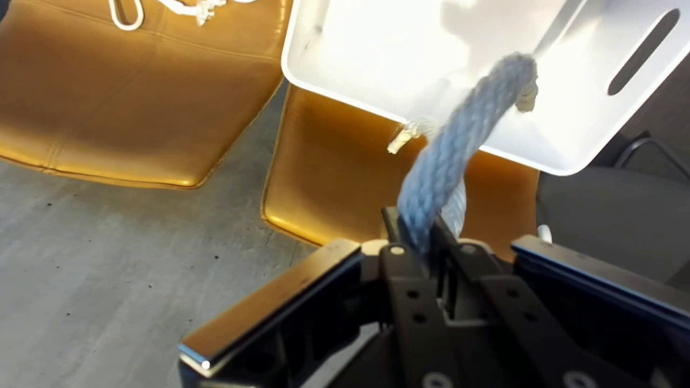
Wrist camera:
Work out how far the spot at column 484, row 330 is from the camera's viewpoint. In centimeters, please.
about 9.4 centimeters

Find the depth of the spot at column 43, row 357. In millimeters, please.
about 399 millimeters

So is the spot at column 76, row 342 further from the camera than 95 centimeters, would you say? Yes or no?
no

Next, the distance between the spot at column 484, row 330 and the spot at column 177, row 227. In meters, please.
about 0.543 meters

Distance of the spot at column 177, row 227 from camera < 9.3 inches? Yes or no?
no

